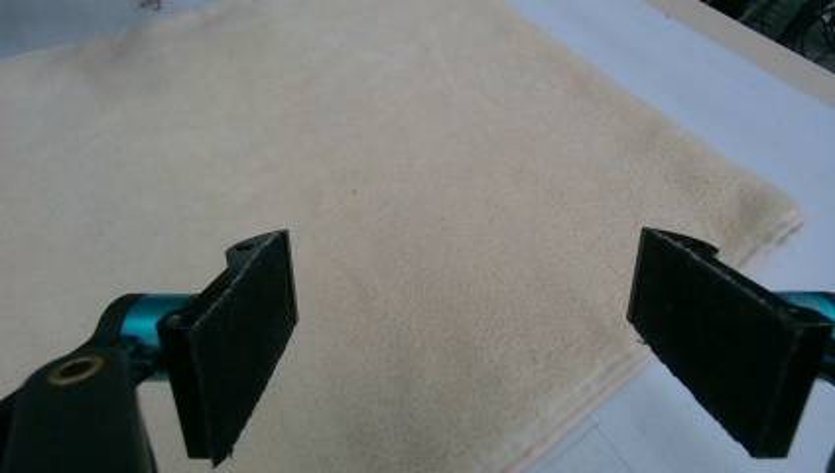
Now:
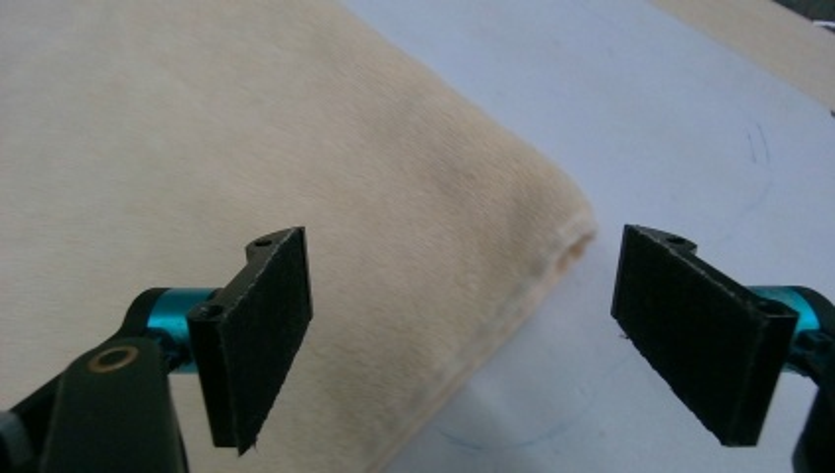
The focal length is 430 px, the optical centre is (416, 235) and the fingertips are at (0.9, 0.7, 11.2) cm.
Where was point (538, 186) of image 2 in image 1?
[758, 191]
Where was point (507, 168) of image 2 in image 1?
[733, 179]
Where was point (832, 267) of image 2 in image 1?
out of view
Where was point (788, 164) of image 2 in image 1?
out of view
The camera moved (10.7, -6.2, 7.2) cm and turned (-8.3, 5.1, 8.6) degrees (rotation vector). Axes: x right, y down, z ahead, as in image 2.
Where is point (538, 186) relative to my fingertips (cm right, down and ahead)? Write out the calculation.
In image 1: (758, 191)
Lens distortion: small
Corrected for the turn = (758, 191) rotated by (8.3, -5.1, -8.6) degrees = (695, 85)
Parallax in x = 695 − 538 = 157 px
Pixels from centre = 695 − 416 = 279 px
Depth = (focal length × move right − pixels from centre × move ahead) ÷ parallax = (430 × 10.7 − 279 × 7.2) ÷ 157 = (4601 − 2008.8) ÷ 157 = 2592.2 ÷ 157 = 16.5 cm
Right of the camera = (x − centre x) × depth ÷ focal length = (538 − 416) × 16.5 ÷ 430 = 4.7 cm
Down from the camera = (y − centre y) × depth ÷ focal length = (186 − 235) × 16.5 ÷ 430 = -1.9 cm
Offset = (right, down, depth) − fingertips = (4.7, -1.9, 16.5) − (0.9, 0.7, 11.2) = (3.8, -2.6, 5.3) cm
Between the fingers? no
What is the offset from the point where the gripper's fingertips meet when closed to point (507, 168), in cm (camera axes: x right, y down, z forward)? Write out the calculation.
In image 1: (733, 179)
Lens distortion: small
Corrected for the turn = (733, 179) rotated by (8.3, -5.1, -8.6) degrees = (672, 76)
Parallax in x = 672 − 507 = 165 px
Pixels from centre = 672 − 416 = 256 px
Depth = (focal length × move right − pixels from centre × move ahead) ÷ parallax = (430 × 10.7 − 256 × 7.2) ÷ 165 = (4601 − 1843.2) ÷ 165 = 2757.8 ÷ 165 = 16.7 cm
Right of the camera = (x − centre x) × depth ÷ focal length = (507 − 416) × 16.7 ÷ 430 = 3.5 cm
Down from the camera = (y − centre y) × depth ÷ focal length = (168 − 235) × 16.7 ÷ 430 = -2.6 cm
Offset = (right, down, depth) − fingertips = (3.5, -2.6, 16.7) − (0.9, 0.7, 11.2) = (2.6, -3.3, 5.5) cm
Between the fingers? no
